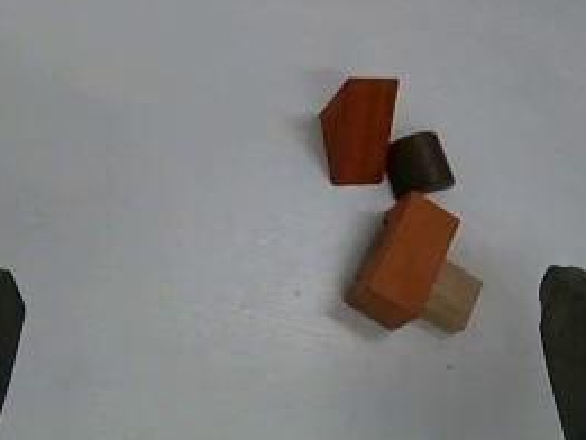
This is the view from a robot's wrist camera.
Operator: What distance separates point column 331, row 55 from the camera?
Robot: about 18.8 inches
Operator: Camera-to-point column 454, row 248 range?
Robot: about 18.3 inches
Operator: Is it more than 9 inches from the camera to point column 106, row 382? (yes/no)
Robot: yes
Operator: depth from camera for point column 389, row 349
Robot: about 17.1 inches
